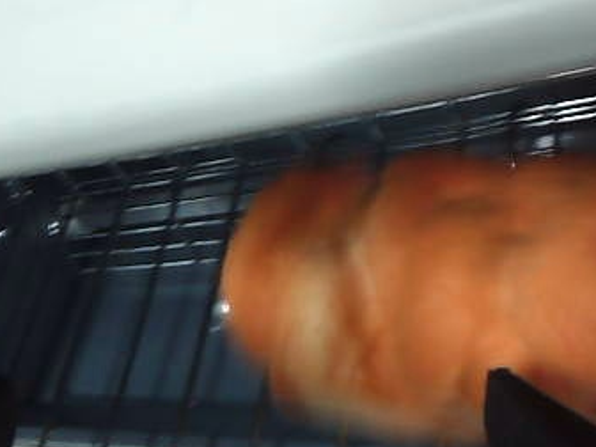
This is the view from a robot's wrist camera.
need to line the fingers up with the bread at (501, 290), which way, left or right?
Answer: Right.
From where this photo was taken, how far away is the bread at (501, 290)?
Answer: 131 millimetres.
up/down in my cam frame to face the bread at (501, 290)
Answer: Up.
